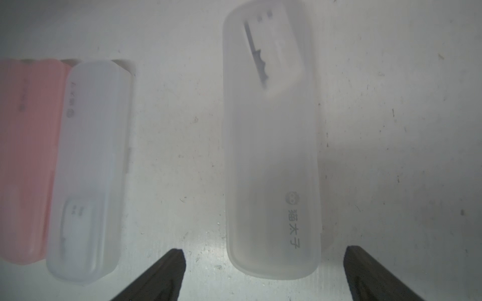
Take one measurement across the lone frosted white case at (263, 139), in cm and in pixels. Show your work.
True span ≈ 8.3 cm
Edges: (223, 141), (317, 138)
Span in the image = √((317 - 223)² + (141 - 138)²) = 94 px
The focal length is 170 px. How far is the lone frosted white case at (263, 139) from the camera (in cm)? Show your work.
Distance = focal length · true span / span in the image = 170 · 8.3 / 94 = 15.0 cm
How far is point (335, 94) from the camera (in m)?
0.142
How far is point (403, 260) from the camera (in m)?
0.122
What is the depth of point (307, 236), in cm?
13.7
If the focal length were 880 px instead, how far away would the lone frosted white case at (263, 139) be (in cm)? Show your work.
Distance = focal length · true span / span in the image = 880 · 8.3 / 94 = 77.7 cm
